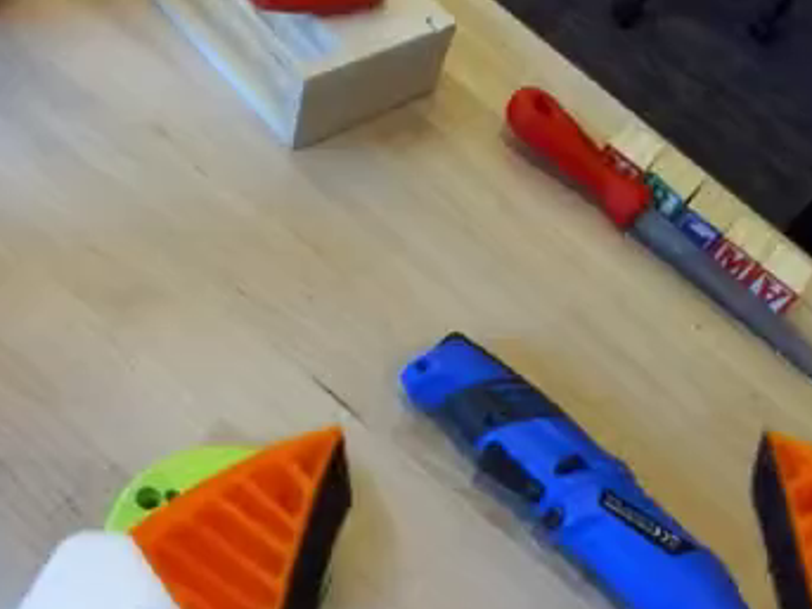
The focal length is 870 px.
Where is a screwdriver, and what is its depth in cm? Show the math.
Pixel: (581, 498)
Edges: (554, 547), (628, 470)
Apparent span = √((628 - 554)² + (547 - 470)²) = 107 px
Real span ≈ 5.0 cm
Distance = focal length · real span / apparent span = 870 · 5.0 / 107 = 40.7 cm
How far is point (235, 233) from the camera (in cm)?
44.3
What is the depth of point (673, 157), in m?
0.555
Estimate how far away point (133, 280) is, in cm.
41.1
